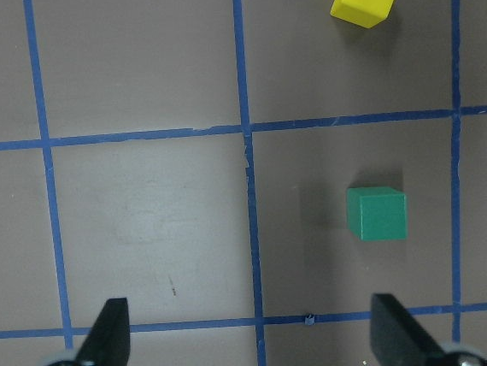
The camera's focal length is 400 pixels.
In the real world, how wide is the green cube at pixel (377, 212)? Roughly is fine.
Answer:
Roughly 7 cm.
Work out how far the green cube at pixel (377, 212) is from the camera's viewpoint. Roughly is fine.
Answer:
Roughly 42 cm.
